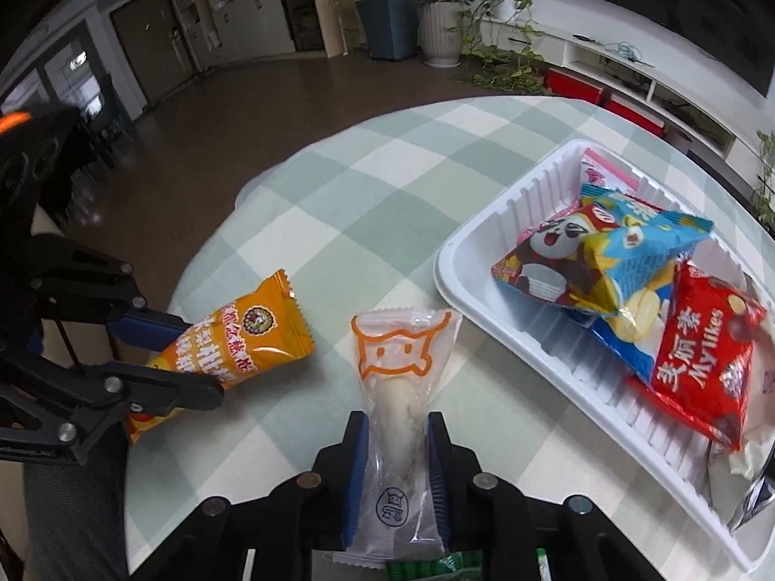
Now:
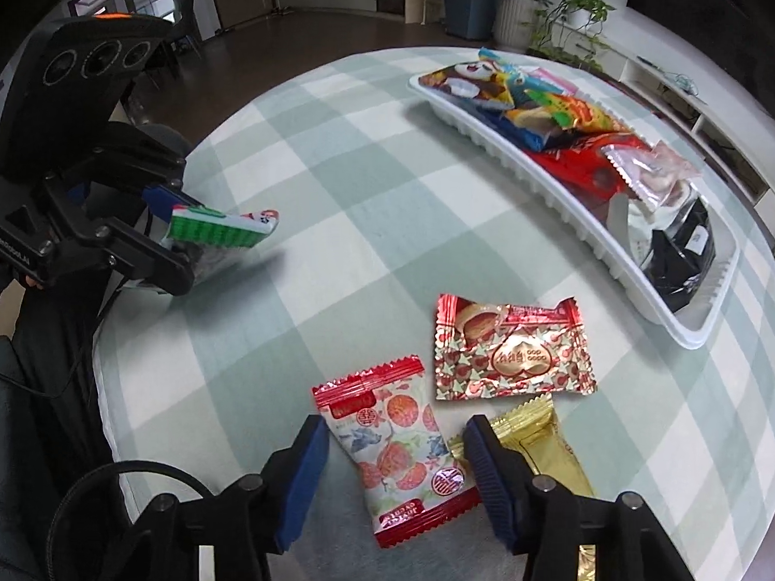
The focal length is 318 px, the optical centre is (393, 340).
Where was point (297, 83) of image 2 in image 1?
[223, 236]
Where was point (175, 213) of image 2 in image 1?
moved
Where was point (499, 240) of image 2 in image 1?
hidden
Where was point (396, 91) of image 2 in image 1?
[383, 242]
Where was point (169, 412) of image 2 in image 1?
out of view
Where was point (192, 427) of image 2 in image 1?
out of view
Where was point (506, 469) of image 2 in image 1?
on the gripper
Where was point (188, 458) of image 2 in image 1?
out of view
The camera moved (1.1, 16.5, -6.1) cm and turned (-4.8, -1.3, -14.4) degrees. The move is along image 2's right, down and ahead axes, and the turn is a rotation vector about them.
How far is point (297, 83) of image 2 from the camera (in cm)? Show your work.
In image 1: (223, 236)
Lens distortion: too large to triangulate
Depth by eye ≈ 25.2 cm
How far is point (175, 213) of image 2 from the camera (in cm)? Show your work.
In image 1: it moved, so can't triangulate
Depth by eye ≈ 9.1 cm
